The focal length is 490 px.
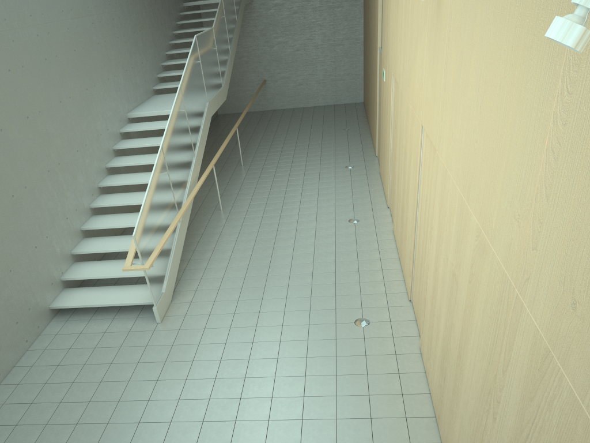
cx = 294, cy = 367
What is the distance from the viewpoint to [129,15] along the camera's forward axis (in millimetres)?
9317

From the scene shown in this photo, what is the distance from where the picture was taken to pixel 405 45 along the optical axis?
18.8 ft

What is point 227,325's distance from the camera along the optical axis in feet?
19.9

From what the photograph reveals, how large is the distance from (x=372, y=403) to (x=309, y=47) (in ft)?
45.9

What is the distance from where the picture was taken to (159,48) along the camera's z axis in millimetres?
10853

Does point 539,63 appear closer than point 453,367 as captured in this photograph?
Yes

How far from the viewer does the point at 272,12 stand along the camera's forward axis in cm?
1414

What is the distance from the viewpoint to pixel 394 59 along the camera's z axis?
6907 millimetres

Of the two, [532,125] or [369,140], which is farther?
[369,140]

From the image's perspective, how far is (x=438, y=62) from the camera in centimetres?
391

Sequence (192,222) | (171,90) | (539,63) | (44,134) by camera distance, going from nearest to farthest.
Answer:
(539,63), (44,134), (192,222), (171,90)

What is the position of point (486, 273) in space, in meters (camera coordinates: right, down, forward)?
(1.09, -0.54, 2.78)

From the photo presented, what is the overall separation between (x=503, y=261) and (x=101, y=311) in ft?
18.1

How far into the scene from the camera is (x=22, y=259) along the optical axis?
5.97 metres

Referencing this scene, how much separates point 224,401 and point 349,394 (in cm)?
126

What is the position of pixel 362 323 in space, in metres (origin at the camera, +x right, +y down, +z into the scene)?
(0.80, -0.53, 5.82)

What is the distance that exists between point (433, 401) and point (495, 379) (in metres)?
1.96

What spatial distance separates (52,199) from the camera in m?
6.64

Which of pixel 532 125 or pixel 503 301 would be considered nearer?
pixel 532 125

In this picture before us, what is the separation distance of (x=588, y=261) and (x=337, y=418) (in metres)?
3.16

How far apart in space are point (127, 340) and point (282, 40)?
12.8m

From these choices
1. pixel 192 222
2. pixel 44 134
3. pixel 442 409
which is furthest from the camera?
pixel 192 222

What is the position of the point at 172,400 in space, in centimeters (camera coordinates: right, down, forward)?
(-126, 33, 505)
